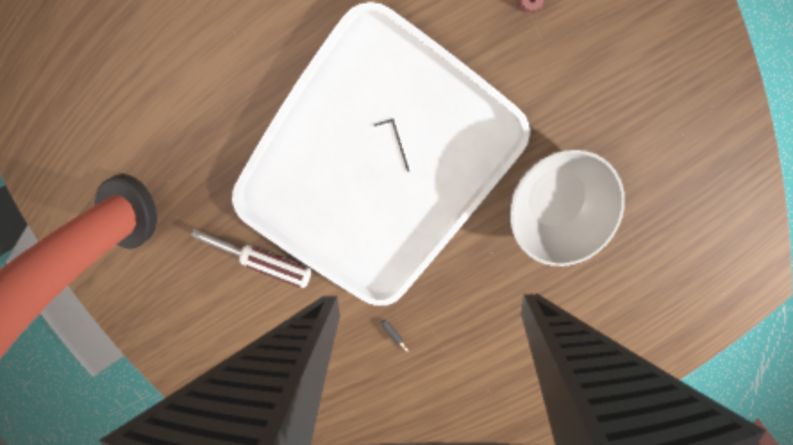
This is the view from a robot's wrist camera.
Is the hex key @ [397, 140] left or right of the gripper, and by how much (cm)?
left: 3.0 cm
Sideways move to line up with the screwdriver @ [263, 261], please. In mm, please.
left: 176 mm
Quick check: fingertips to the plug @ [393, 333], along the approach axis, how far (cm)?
28.2 cm
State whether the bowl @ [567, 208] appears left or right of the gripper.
right
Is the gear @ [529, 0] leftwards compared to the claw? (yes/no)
no
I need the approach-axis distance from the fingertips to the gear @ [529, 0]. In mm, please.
278 mm
